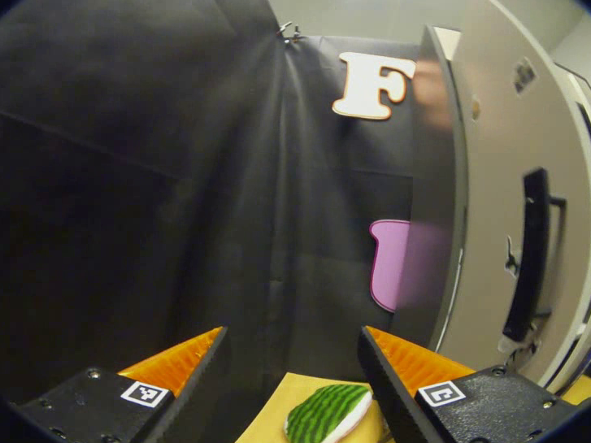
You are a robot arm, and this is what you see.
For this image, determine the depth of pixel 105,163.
23.3 cm

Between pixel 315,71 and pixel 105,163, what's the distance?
74.2 cm

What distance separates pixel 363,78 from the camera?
67.7 cm

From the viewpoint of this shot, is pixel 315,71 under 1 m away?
yes

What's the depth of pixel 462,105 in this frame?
32.8 cm

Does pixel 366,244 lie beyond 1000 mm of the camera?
no

